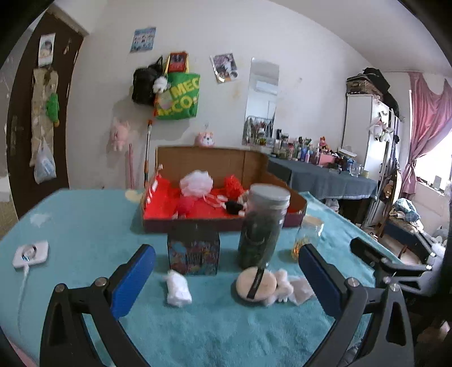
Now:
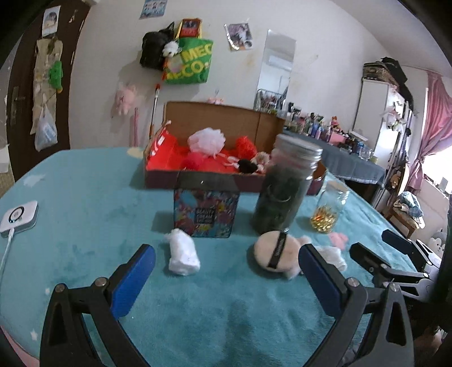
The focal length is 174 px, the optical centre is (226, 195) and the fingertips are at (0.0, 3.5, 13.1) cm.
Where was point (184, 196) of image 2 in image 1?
[175, 246]
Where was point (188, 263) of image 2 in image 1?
[182, 298]
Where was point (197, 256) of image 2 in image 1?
[189, 292]
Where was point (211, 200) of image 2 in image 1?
[197, 247]
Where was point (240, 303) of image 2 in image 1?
[225, 326]
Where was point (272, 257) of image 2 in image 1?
[251, 290]
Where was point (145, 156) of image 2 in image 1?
[142, 203]
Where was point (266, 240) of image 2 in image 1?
[246, 276]
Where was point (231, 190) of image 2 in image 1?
[212, 239]
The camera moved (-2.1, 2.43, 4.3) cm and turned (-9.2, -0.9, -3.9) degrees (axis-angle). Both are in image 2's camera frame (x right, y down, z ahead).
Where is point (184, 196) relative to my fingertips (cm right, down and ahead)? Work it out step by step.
Match in image 1: (175, 246)
Lens distortion: too large to triangulate
Estimated depth: about 17.0 cm
Right of the camera = (x - centre x) * depth / focal length = (184 - 226) * 17.0 / 174 = -4.1 cm
Down from the camera = (y - centre y) * depth / focal length = (196 - 195) * 17.0 / 174 = 0.1 cm
Offset = (right, down, depth) - fingertips = (-4.1, 0.1, 17.0) - (0.0, 3.5, 13.1) = (-4.1, -3.4, 3.9) cm
Would closing now pinch that exact spot? no
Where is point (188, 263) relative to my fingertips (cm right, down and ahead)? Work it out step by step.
Match in image 1: (182, 298)
Lens distortion: too large to triangulate
Estimated depth: about 14.5 cm
Right of the camera: about -3.4 cm
Down from the camera: about 6.1 cm
Offset = (right, down, depth) - fingertips = (-3.4, 6.1, 14.5) - (0.0, 3.5, 13.1) = (-3.4, 2.6, 1.4) cm
Would closing now pinch that exact spot? no
